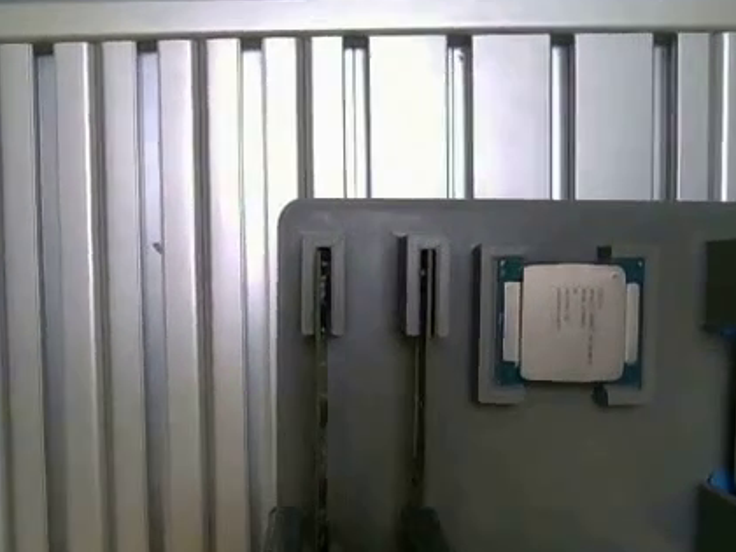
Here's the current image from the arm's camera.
From the camera, how far is the square silver-capped processor chip at pixel (573,321)?
252 mm
What's the range from the camera to the ram at pixel (417,398)?
257 mm
how far apart the flat grey holder plate at pixel (561,488) and the ram at pixel (417,398)
65 mm
Give me the direct distance from point (375,460) to point (577,130).
147 mm
In this picture, how far from the camera is point (651,198)?
277 mm
Estimate the distance between the camera and point (375,460).
257 mm
Could you estimate how far the flat grey holder plate at pixel (561,488) is from the camera?
264 mm
Depth to point (253,503), please.
259 mm
